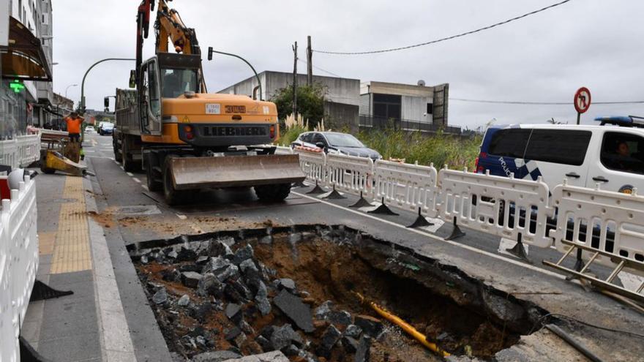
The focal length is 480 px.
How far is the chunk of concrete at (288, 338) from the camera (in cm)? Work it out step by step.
Endpoints: (270, 343), (300, 335)
True size ≈ 34.0 cm
Size in pixels = √((300 − 270)² + (343 − 335)²) = 31 px
Depth = focal length × true size ÷ size in pixels = 480 × 34.0 ÷ 31 = 526.5 cm
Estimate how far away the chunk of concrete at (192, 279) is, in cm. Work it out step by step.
Endpoints: (181, 276), (201, 276)
True size ≈ 25.0 cm
Size in pixels = 201 − 181 = 20 px
Depth = focal length × true size ÷ size in pixels = 480 × 25.0 ÷ 20 = 600.0 cm
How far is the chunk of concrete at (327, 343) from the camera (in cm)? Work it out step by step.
Endpoints: (336, 327), (321, 356)
True size ≈ 36.7 cm
Size in pixels = √((336 − 321)² + (356 − 327)²) = 33 px
Depth = focal length × true size ÷ size in pixels = 480 × 36.7 ÷ 33 = 533.8 cm
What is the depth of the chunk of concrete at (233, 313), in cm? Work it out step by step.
Endpoints: (233, 303), (233, 321)
True size ≈ 21.0 cm
Size in pixels = 321 − 303 = 18 px
Depth = focal length × true size ÷ size in pixels = 480 × 21.0 ÷ 18 = 560.0 cm
